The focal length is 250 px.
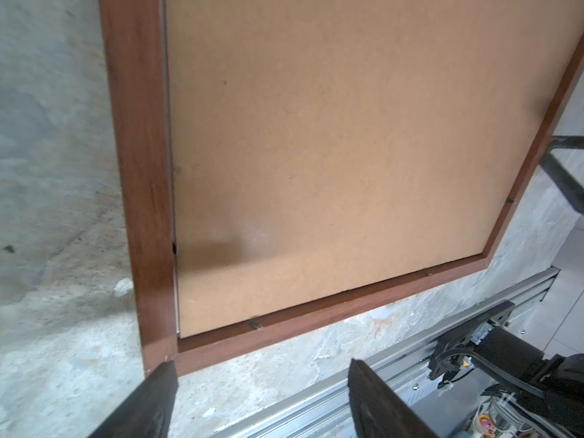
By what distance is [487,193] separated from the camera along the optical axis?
9.67 inches

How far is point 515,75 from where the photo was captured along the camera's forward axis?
0.648 feet

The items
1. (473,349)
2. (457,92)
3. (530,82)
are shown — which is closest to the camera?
(457,92)

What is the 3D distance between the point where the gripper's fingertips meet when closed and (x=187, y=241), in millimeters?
58

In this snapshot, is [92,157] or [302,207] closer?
[92,157]

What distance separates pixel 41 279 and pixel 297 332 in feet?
0.437

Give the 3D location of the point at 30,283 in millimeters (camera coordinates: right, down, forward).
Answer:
(-95, 22, 76)

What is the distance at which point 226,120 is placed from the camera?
0.095m

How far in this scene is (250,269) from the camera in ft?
0.411

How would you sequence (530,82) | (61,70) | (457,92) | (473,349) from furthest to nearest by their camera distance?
(473,349) > (530,82) > (457,92) > (61,70)

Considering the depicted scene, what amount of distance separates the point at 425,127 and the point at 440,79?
0.025 metres

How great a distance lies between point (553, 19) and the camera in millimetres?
196

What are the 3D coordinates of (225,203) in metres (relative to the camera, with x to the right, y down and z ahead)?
(-0.030, -0.006, 0.106)

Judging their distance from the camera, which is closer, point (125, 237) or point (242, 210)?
point (125, 237)

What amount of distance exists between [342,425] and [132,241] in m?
0.301

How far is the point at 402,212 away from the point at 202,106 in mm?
147

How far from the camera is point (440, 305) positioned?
0.303 meters

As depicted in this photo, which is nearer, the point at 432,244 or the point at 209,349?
the point at 209,349

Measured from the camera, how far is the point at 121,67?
6.8cm

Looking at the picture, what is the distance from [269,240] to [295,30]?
8.5cm

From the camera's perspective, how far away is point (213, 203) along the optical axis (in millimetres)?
103

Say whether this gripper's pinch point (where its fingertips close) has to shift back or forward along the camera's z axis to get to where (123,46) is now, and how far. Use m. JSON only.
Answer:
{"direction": "back", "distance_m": 0.023}

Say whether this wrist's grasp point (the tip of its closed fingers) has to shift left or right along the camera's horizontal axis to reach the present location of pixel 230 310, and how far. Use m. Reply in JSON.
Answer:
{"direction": "left", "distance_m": 0.022}

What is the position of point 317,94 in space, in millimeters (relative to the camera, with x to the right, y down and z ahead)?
(10, -51, 113)

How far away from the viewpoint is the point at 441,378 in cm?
41.3

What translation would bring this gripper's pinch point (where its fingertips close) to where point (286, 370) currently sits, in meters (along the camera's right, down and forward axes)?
(0.007, 0.053, 0.091)

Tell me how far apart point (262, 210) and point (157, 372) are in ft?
0.241
